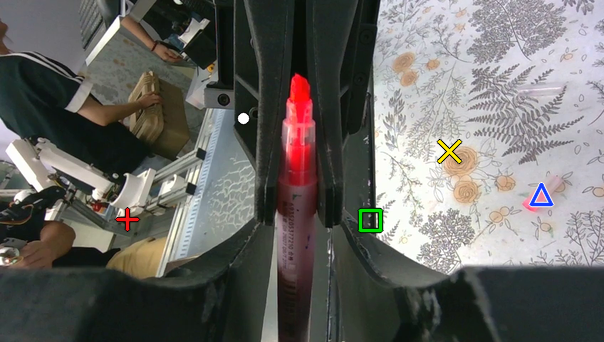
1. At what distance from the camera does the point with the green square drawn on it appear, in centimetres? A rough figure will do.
42cm
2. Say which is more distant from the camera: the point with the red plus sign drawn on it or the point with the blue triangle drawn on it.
the point with the red plus sign drawn on it
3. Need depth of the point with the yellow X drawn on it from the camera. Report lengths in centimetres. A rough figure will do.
38cm
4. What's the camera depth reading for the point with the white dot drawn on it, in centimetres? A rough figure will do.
14cm
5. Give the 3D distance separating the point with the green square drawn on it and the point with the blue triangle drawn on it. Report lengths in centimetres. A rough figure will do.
19cm
